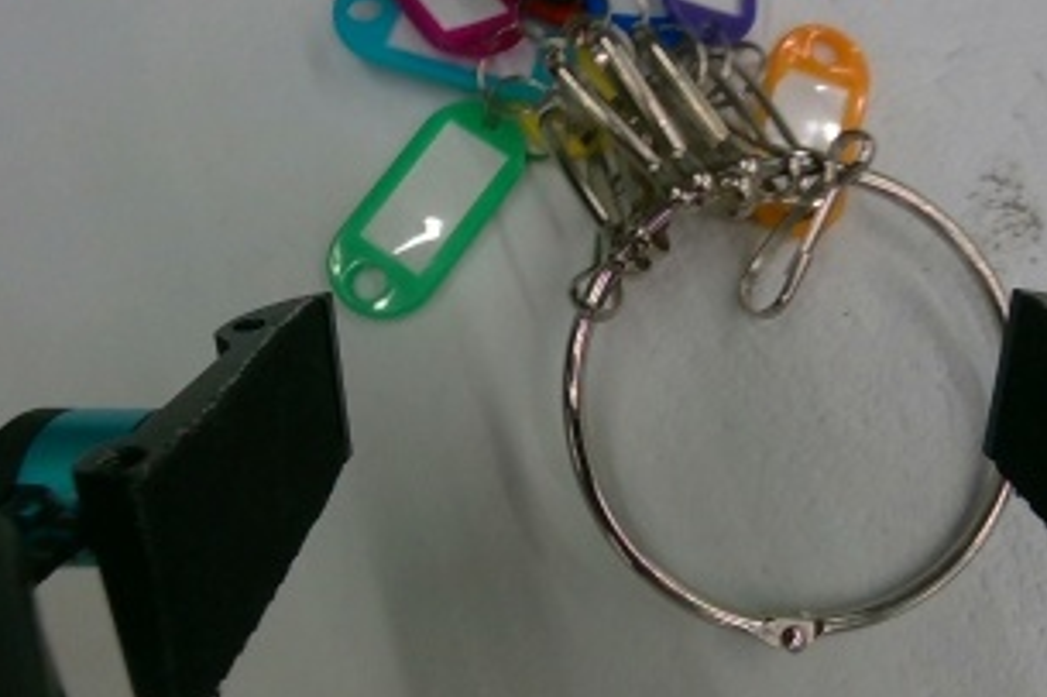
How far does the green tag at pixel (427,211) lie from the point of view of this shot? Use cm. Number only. 14.5
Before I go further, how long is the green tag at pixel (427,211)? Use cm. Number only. 4.8
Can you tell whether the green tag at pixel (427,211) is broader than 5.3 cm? no
